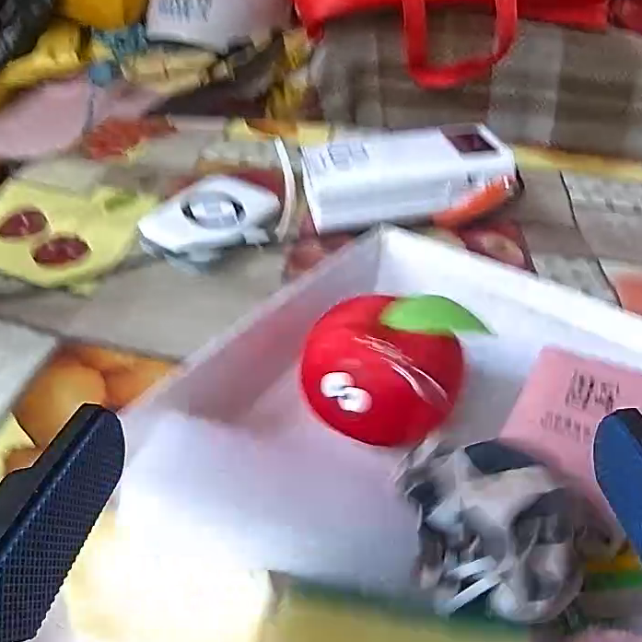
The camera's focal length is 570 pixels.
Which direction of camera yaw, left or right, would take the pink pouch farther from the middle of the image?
Left.
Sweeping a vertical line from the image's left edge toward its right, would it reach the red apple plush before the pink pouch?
Yes.
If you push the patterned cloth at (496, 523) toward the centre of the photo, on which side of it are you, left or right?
Right.
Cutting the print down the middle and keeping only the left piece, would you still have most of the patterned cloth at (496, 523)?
No.
